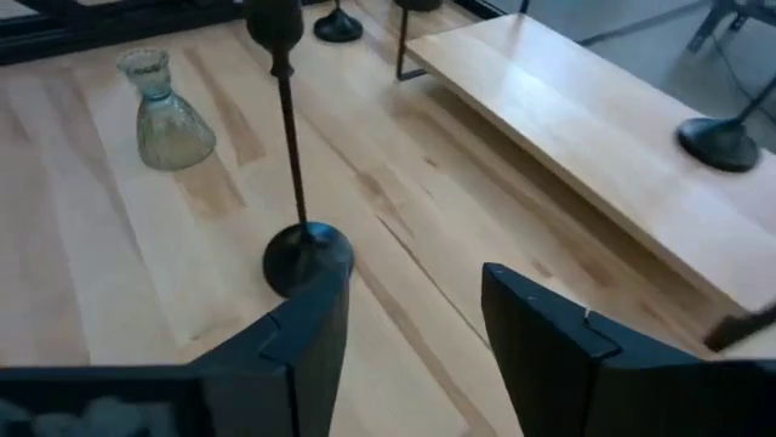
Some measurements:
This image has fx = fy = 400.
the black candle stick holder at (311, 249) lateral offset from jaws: Left 66mm
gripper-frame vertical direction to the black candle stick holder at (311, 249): Down
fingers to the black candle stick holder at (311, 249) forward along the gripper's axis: 172mm
